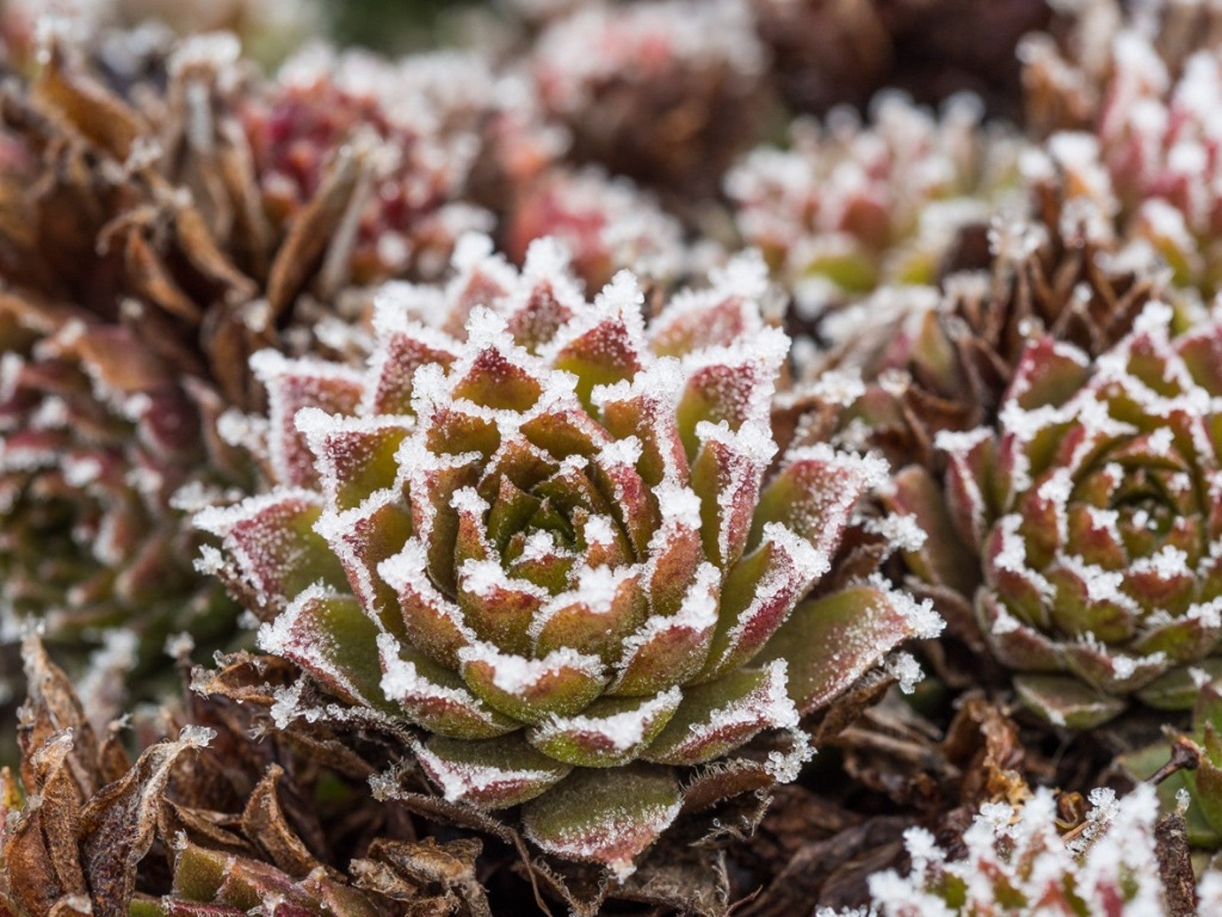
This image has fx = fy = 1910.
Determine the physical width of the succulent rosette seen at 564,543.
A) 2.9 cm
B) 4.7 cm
B) 4.7 cm
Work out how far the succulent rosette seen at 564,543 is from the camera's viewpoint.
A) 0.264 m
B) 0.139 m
B) 0.139 m
